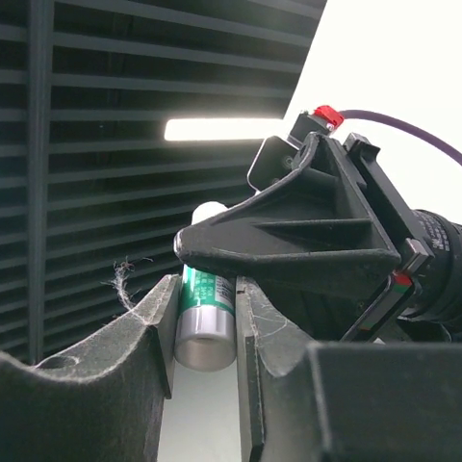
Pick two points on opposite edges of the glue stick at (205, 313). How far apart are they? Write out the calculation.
Actual span ≈ 3.3 cm
Edges: (205, 272), (205, 371)
Apparent span = 371 - 272 = 99 px
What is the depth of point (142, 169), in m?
2.553
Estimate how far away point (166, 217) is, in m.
3.042
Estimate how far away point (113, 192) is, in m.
2.599
